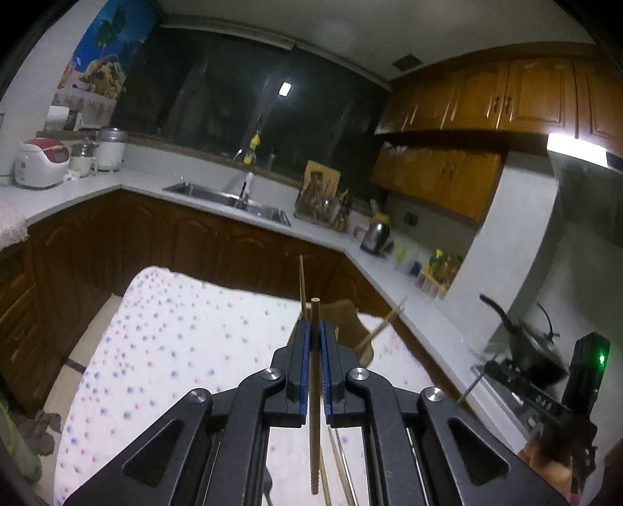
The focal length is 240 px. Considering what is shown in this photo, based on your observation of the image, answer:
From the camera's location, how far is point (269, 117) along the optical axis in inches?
65.40

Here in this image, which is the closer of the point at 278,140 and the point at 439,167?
the point at 439,167

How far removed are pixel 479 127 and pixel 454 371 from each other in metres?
1.070

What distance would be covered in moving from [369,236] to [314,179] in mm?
561

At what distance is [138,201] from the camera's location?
104.2 cm

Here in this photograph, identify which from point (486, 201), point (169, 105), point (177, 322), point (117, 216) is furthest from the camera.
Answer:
point (169, 105)

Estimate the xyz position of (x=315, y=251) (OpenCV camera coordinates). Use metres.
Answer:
(0.001, -0.090, 1.459)

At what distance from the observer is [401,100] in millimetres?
1496

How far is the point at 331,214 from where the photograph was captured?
1786mm

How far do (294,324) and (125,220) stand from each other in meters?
1.216

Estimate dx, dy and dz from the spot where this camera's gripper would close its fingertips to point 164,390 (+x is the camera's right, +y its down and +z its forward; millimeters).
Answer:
(-242, 165, 161)

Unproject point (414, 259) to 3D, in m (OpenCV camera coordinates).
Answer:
(0.622, -0.044, 1.419)

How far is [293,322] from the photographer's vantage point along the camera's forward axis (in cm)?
61.9

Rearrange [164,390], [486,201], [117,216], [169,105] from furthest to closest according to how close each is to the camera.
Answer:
[169,105] > [117,216] > [486,201] > [164,390]

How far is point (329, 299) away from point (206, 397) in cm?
147.9

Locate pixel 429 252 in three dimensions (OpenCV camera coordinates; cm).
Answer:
(79.4, -9.8, 154.0)

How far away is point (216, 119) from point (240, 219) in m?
1.057

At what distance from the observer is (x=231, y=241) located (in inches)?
50.99

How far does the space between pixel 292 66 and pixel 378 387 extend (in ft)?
7.414

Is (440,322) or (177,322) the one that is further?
(440,322)

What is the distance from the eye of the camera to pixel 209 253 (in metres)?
1.290

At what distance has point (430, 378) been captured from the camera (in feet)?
1.955

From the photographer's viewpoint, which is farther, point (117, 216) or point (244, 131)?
point (244, 131)

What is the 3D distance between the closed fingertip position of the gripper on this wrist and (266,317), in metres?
0.492

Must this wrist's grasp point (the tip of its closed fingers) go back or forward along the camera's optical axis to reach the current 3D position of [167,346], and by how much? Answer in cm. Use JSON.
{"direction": "forward", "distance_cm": 24.5}

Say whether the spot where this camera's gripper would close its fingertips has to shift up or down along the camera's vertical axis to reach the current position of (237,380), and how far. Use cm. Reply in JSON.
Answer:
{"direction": "down", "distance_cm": 17.4}

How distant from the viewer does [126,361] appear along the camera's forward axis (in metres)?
0.294
